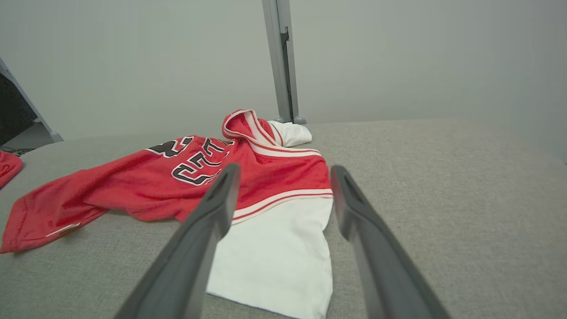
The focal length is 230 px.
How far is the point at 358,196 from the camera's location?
3.47 inches

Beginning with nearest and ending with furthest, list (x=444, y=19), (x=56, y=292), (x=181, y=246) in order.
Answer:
(x=181, y=246) → (x=56, y=292) → (x=444, y=19)

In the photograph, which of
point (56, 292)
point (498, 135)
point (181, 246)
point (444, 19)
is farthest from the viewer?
point (444, 19)

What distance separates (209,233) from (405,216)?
22.3 centimetres

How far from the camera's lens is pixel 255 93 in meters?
0.71

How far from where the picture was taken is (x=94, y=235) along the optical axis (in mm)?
261

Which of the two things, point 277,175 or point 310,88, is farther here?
point 310,88

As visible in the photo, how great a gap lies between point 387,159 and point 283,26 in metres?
0.47

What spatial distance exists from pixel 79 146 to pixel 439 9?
2.863 ft

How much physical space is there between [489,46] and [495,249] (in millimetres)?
592

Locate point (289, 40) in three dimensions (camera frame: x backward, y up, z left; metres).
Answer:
(-0.606, 0.316, -0.016)

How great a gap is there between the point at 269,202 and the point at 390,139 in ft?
0.74

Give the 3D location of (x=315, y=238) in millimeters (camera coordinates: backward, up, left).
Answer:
(-213, -74, -29)

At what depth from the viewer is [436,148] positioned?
12.72 inches

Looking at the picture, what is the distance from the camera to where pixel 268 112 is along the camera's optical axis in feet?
2.43

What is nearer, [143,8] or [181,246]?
[181,246]

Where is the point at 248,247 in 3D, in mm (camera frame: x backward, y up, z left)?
(-220, -85, 34)

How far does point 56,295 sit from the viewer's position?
0.21 meters

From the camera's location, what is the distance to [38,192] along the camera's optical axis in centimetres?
27.6

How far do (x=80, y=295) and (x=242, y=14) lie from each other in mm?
632

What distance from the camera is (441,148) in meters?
0.32

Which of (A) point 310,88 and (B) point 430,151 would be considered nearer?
(B) point 430,151

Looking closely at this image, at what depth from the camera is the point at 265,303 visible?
0.18 metres
